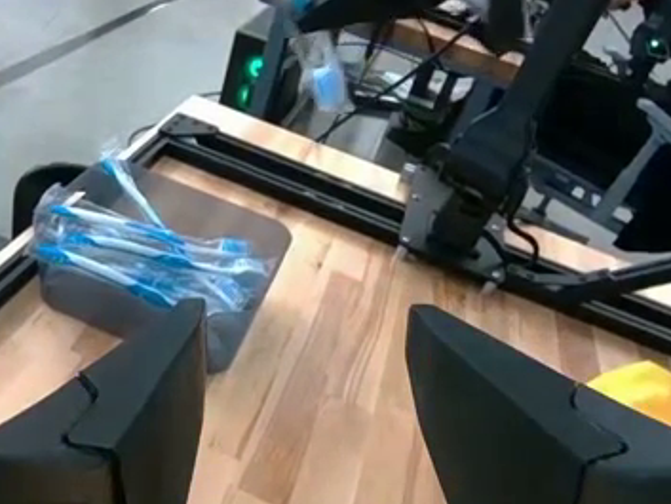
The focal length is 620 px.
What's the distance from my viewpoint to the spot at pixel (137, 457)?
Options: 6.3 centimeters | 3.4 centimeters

6.3 centimeters

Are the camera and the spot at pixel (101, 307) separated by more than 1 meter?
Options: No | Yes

No

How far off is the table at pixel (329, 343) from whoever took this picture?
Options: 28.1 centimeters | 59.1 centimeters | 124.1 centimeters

59.1 centimeters

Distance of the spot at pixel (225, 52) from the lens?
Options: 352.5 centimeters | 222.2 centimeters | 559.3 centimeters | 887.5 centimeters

352.5 centimeters

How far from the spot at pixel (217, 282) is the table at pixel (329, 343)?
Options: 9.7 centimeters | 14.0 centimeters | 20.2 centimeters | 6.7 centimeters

14.0 centimeters

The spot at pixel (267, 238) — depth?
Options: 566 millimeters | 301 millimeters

566 millimeters

